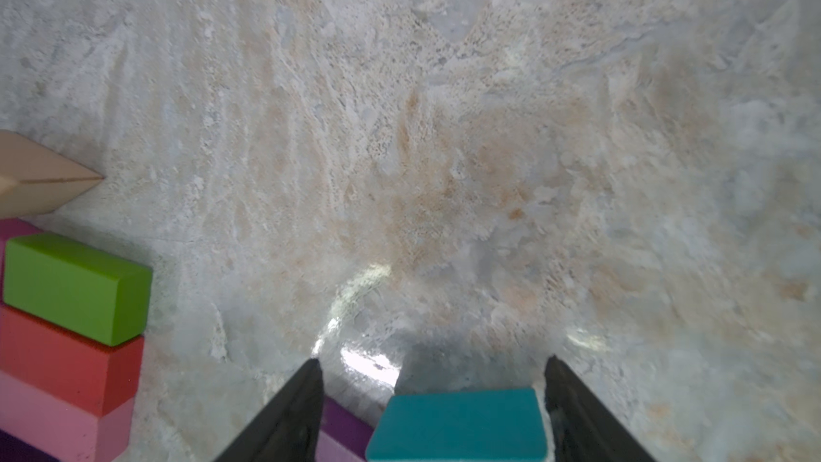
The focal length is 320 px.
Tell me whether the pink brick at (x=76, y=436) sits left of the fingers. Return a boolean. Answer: true
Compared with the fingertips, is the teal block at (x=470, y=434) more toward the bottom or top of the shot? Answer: bottom
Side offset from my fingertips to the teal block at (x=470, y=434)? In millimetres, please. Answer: right: 10 mm
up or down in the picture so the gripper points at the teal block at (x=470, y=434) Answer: down
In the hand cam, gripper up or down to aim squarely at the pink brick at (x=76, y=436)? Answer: down
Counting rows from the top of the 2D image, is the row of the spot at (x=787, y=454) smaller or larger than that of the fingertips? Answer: larger
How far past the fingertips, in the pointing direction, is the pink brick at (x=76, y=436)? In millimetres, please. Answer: 20 mm
